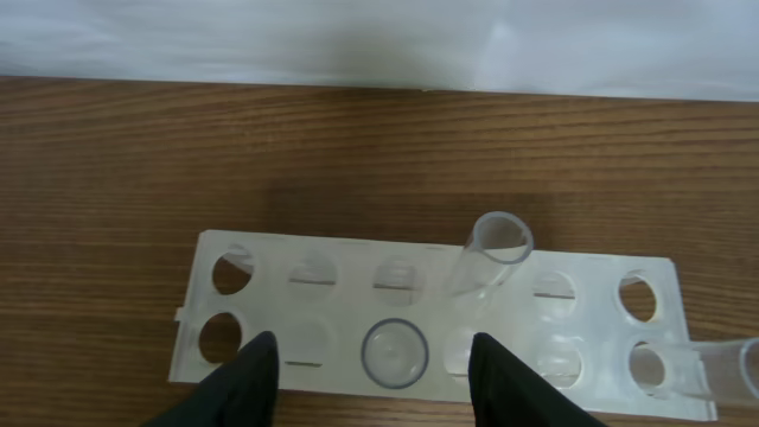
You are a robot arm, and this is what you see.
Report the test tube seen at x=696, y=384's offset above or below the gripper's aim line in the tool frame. Shift 0.031 m down.
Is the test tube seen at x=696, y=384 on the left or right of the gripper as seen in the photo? Looks like right.
